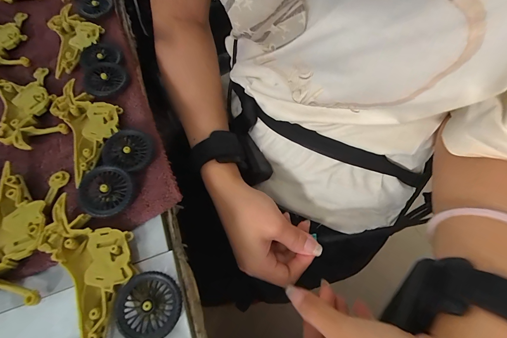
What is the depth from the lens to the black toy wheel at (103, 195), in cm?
19.4
